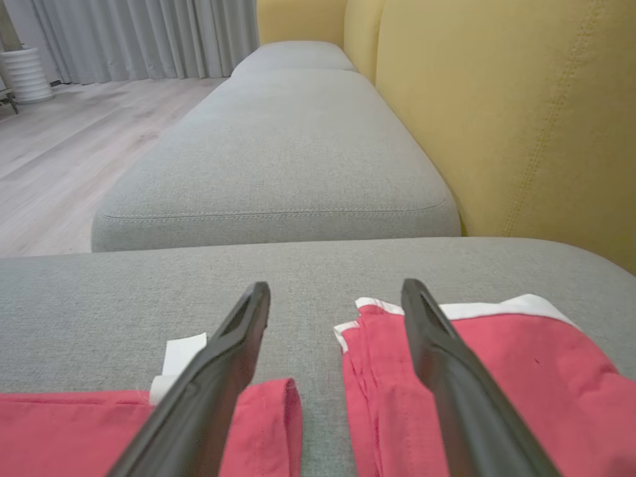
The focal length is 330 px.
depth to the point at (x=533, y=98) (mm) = 377
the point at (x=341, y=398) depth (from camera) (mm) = 179
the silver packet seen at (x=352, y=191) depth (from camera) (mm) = not found
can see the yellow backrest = YES
